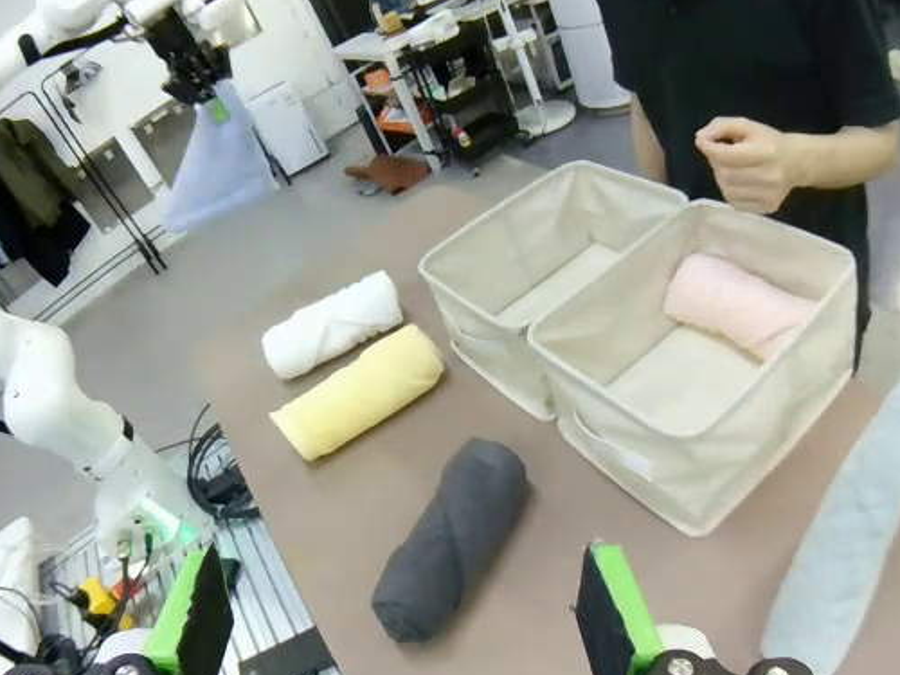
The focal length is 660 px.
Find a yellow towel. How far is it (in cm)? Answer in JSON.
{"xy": [398, 368], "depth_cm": 79.6}
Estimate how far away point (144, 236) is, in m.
4.038
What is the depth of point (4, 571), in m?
1.073
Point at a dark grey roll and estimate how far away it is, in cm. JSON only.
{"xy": [438, 566], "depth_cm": 56.3}
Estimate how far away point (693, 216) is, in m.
0.659
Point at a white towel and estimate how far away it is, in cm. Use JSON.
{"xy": [362, 310], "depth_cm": 92.6}
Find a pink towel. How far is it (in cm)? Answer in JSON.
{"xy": [719, 297], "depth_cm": 63.9}
